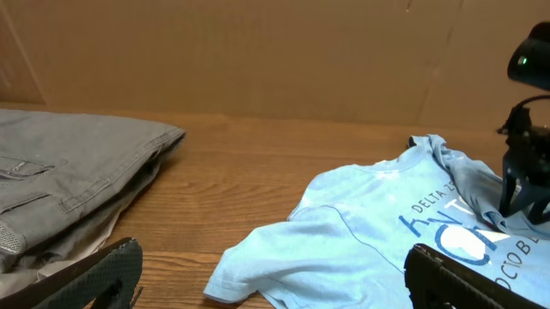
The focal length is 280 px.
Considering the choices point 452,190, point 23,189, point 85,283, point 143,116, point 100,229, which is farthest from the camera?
point 143,116

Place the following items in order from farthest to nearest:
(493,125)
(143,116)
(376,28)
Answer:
(493,125) → (143,116) → (376,28)

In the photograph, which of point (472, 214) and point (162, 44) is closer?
point (472, 214)

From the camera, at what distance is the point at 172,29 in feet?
1.683

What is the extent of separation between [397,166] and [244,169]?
25.2cm

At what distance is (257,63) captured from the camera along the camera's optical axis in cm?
55.4

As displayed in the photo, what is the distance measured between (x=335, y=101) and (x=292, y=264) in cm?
42.2

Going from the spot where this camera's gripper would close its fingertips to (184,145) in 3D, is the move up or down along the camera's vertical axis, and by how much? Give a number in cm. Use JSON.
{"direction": "up", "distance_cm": 5.1}

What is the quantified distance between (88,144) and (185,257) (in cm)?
18.0

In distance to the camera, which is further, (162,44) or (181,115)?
(181,115)

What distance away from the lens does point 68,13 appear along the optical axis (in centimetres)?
49.1

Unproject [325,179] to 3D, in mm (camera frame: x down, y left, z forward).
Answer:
(36, -72, 417)

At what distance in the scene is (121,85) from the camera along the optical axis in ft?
1.871

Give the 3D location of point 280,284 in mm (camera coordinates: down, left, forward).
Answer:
(121, -3, 261)

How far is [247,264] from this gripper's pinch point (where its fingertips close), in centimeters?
18.1

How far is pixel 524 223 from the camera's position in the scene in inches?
13.73

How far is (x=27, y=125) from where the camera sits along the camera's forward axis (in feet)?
1.219

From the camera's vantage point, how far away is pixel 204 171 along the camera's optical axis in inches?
16.60

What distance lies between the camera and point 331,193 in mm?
395

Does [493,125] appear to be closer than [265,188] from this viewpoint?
No

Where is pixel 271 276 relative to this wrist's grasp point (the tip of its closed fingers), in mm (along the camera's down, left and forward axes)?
(78, 4, 162)

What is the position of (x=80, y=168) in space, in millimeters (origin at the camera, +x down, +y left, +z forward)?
(13, 203, 285)

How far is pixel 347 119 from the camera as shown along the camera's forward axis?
632mm

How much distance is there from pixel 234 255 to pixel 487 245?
0.297 meters

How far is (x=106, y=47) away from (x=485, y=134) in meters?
0.820

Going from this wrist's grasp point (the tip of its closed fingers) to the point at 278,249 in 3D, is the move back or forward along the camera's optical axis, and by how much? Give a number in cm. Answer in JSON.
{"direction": "forward", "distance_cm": 19.3}

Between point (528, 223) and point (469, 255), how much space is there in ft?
0.359
